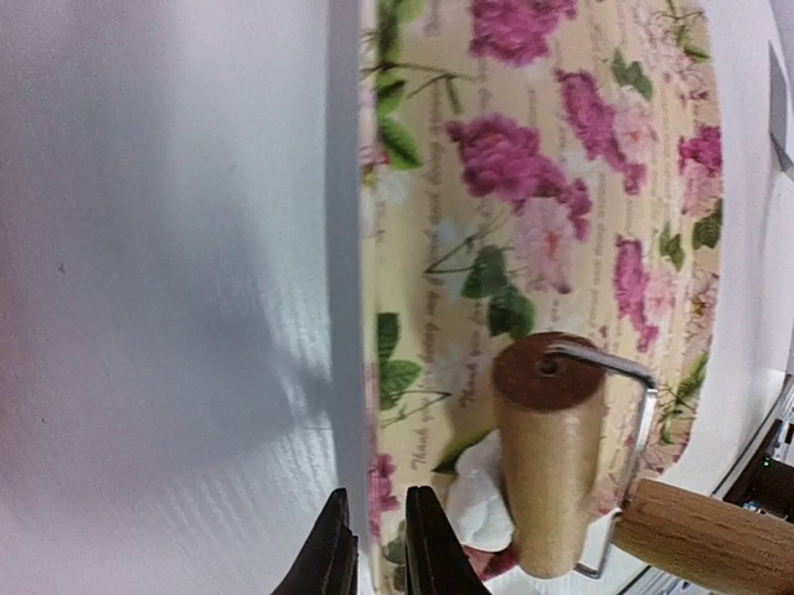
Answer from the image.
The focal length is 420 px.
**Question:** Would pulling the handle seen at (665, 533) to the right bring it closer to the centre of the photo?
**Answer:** no

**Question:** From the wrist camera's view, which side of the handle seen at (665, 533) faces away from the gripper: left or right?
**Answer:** right

